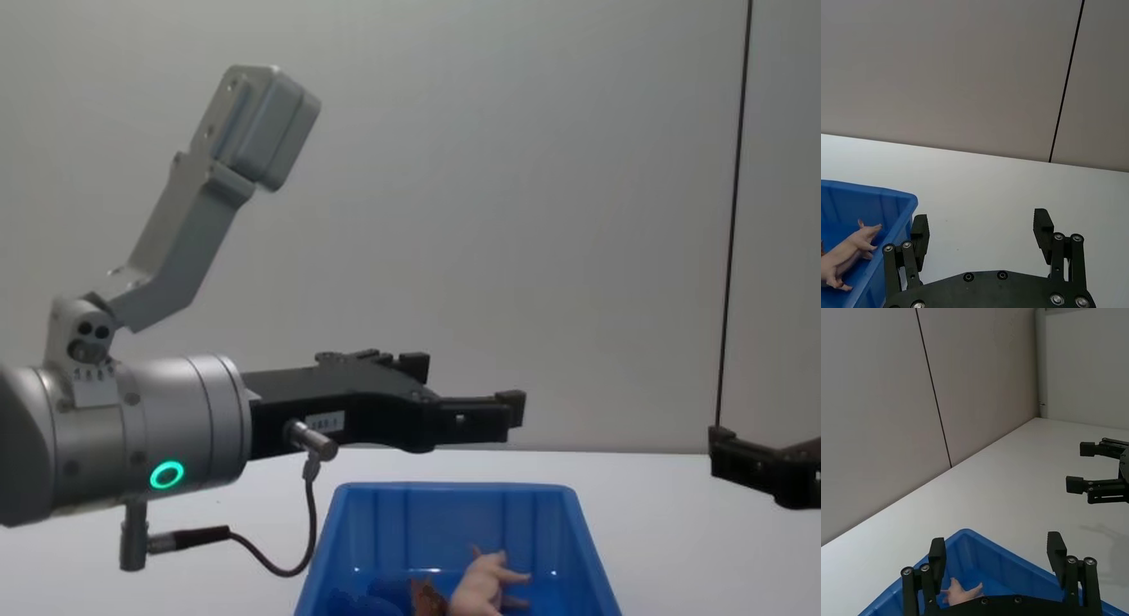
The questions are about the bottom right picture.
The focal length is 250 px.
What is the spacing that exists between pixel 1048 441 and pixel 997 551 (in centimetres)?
49.2

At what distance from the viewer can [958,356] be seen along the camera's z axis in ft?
1.960

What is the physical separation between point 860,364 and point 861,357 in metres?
0.012

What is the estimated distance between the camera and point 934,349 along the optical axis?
0.547 meters

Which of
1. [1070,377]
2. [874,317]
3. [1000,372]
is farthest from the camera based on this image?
[1070,377]

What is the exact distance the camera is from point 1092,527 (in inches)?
16.73

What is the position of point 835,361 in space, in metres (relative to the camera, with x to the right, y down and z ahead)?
(-0.230, -0.165, 0.417)

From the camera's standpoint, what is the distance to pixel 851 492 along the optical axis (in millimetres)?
485

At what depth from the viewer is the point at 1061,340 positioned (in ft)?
2.402

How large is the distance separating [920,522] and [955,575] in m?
0.168

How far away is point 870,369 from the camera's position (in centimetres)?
46.1

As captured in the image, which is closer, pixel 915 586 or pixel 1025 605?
pixel 1025 605

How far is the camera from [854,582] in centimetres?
39.2

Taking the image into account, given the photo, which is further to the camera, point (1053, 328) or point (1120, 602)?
point (1053, 328)

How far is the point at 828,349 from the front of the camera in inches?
15.99

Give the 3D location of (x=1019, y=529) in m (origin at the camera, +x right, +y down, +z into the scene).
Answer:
(0.079, 0.120, 0.448)

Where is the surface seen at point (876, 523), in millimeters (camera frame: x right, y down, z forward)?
(-194, 122, 503)

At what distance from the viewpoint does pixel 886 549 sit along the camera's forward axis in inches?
17.46

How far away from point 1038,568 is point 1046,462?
384 millimetres

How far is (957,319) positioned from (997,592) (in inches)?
21.84

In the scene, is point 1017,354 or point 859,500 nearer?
point 859,500

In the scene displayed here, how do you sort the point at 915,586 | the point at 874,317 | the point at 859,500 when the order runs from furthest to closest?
the point at 859,500
the point at 874,317
the point at 915,586

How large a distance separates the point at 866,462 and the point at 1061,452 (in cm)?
47.6
